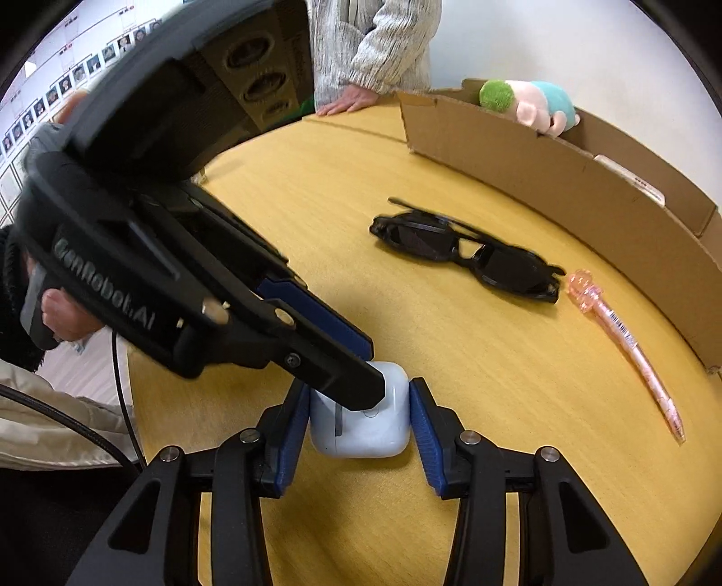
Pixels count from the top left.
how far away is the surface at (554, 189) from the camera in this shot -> 173 mm.
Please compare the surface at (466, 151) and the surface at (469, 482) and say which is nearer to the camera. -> The surface at (469, 482).
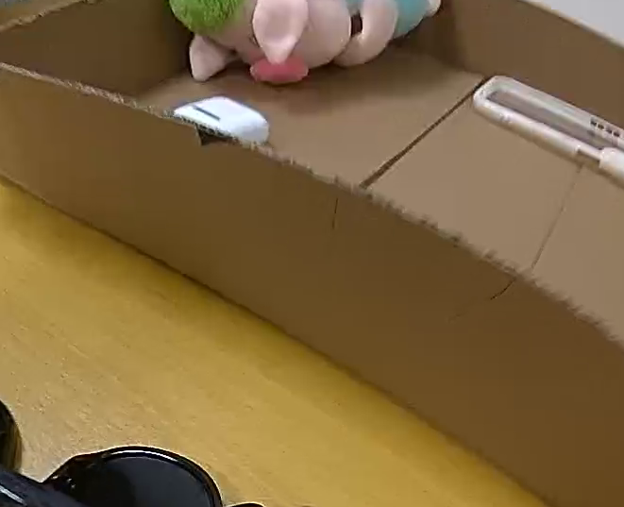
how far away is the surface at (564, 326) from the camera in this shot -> 131 mm.
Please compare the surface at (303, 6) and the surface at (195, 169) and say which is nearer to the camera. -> The surface at (195, 169).
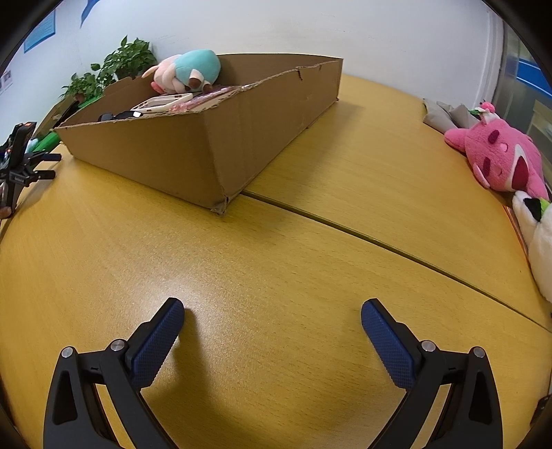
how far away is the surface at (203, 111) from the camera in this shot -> 91 mm.
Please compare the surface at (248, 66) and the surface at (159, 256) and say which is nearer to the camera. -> The surface at (159, 256).
